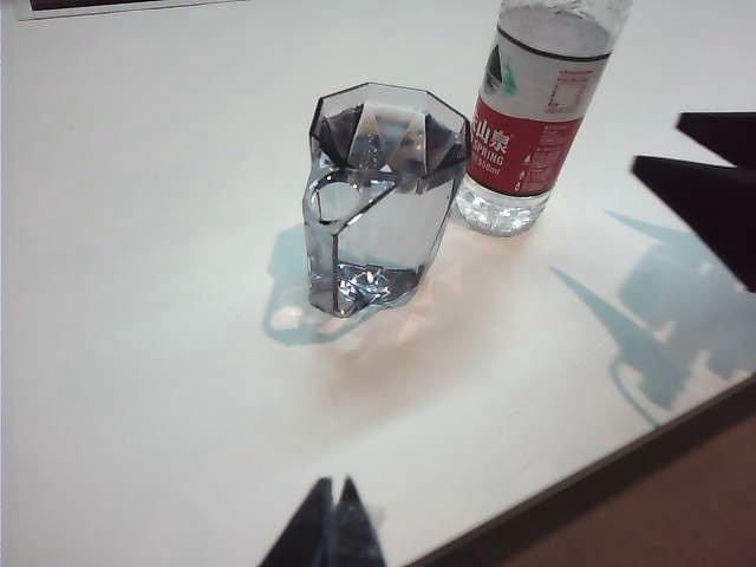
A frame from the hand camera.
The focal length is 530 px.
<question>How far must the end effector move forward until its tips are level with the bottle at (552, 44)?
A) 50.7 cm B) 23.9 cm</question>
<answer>B) 23.9 cm</answer>
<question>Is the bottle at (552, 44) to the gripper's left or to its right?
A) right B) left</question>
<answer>A) right</answer>
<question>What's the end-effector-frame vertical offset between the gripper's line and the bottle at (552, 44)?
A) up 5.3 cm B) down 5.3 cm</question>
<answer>A) up 5.3 cm</answer>
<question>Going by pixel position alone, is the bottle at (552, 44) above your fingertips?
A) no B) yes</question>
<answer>B) yes</answer>
